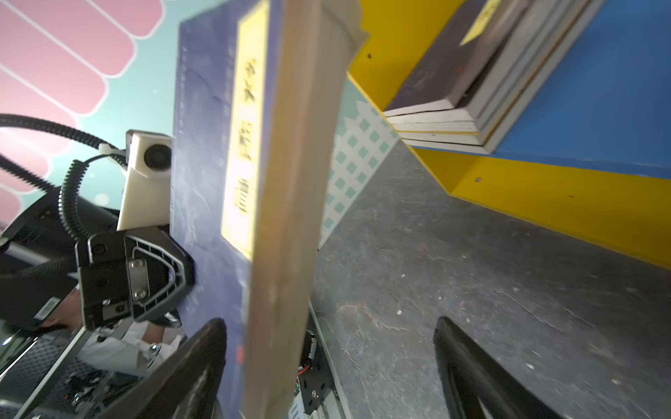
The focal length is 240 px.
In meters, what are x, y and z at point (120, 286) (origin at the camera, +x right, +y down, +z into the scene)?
(-0.161, 0.062, 0.180)

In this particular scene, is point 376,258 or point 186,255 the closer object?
point 186,255

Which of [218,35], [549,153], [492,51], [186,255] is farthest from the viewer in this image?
[492,51]

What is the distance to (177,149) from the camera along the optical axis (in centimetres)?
15.6

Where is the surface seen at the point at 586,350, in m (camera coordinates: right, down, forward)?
(0.240, 0.131, 0.219)

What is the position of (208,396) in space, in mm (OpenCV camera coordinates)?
(-44, 67, 85)

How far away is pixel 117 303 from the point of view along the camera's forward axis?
0.180 m

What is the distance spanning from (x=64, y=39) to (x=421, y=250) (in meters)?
0.834

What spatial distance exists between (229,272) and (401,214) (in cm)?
45.1

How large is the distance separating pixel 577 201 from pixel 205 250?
1.282ft

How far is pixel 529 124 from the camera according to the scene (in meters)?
0.226

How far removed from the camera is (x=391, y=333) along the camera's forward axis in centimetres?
37.6

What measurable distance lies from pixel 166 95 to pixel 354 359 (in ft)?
2.242

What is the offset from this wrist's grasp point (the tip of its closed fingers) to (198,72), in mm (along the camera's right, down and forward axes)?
(-71, -117, 34)

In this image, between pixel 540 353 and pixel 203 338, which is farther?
pixel 540 353

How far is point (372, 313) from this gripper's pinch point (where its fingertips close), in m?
0.368

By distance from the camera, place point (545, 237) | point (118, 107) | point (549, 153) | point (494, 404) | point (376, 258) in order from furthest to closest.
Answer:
point (118, 107) → point (376, 258) → point (545, 237) → point (549, 153) → point (494, 404)

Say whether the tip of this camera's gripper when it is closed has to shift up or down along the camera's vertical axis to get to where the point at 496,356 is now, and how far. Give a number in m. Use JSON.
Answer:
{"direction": "down", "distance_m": 0.115}

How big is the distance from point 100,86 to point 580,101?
2.694 ft

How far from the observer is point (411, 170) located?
1.875ft

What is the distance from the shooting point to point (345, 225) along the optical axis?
2.175ft

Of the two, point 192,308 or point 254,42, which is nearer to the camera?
point 254,42

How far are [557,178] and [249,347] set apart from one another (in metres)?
0.399

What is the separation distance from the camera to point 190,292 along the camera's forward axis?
0.153m

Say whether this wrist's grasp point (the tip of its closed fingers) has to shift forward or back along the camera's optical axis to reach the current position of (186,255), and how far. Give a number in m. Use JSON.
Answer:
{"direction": "forward", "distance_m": 0.057}

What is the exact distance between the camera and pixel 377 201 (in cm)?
60.8

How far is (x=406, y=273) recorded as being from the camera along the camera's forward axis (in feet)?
1.369
